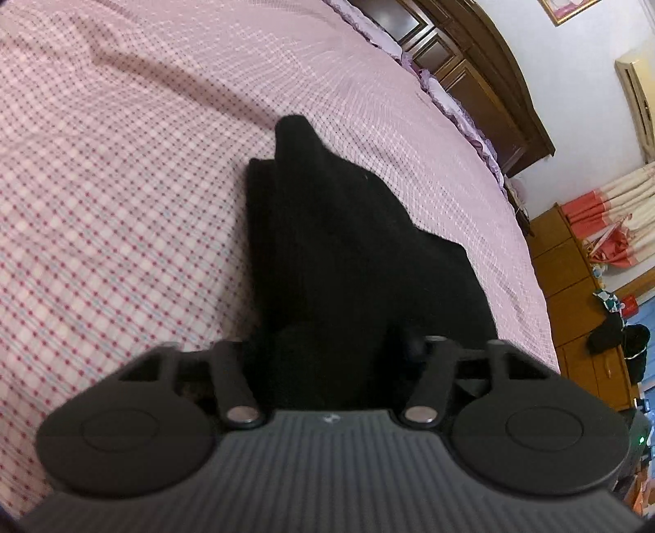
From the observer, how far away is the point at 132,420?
0.165ft

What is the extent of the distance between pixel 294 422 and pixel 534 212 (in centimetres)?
276.6

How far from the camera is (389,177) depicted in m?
0.340

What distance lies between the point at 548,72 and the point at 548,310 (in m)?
1.647

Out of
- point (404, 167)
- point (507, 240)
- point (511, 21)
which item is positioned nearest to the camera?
point (404, 167)

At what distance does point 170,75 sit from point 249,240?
0.154 m

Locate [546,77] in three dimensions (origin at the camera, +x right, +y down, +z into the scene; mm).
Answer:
(1486, -1216, 1447)

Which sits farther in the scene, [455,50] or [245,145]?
[455,50]

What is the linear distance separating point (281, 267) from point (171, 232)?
61 millimetres

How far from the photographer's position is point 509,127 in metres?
1.704

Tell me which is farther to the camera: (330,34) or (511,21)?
(511,21)

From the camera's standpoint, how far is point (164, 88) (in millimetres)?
187

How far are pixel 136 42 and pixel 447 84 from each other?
6.162ft

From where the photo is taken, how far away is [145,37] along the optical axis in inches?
6.87

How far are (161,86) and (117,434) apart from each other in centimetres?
23.6

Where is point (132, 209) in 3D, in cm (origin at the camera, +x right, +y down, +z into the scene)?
(-10.2, -2.2, 13.1)

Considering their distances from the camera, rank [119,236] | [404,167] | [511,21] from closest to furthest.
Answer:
[119,236]
[404,167]
[511,21]

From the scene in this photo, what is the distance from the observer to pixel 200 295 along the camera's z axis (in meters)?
0.135

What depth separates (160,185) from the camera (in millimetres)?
149

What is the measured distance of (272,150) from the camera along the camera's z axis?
0.231 meters

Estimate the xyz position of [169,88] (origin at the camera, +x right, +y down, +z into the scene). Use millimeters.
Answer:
(-128, -129, 189)

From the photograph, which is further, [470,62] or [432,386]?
[470,62]

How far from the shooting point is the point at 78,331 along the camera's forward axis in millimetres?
87
